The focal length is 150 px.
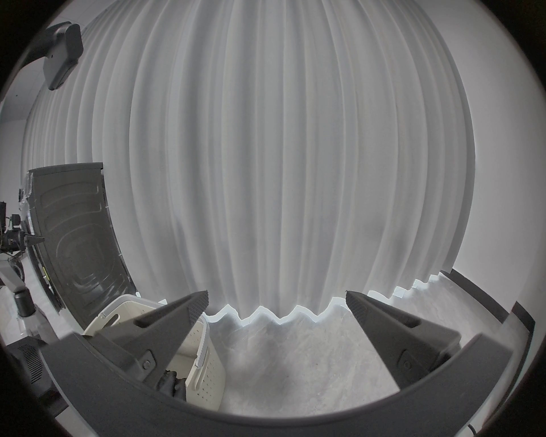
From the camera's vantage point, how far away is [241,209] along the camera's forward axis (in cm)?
51.9

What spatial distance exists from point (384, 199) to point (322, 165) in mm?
308

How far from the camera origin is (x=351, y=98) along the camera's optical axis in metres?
0.410

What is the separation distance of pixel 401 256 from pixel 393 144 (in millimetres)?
568

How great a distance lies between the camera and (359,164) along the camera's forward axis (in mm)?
510

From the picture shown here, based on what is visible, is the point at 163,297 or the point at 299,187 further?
the point at 163,297

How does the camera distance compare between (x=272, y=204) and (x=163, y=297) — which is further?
(x=163, y=297)

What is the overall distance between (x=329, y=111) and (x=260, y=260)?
25.19 inches

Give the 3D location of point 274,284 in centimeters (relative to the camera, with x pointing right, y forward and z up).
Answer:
(0.5, 63.0, -29.6)

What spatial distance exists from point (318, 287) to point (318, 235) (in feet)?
0.852

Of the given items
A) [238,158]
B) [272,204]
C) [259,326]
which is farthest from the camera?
[259,326]

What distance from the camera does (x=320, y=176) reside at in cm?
52.2

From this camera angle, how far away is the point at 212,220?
57.4 cm

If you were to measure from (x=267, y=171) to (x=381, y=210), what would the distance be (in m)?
0.502

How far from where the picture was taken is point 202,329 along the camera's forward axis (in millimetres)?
356

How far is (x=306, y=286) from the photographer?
66.2 centimetres

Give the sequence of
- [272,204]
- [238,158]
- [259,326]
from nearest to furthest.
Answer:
[238,158]
[272,204]
[259,326]

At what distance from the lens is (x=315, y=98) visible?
43.2 centimetres

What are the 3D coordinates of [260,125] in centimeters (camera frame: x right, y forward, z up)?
(-4.5, 48.2, 33.6)

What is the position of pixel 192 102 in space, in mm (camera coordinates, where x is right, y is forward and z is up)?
(-295, 408, 422)

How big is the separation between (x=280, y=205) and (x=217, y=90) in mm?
493

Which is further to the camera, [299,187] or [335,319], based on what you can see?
[335,319]

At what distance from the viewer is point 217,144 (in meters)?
0.478
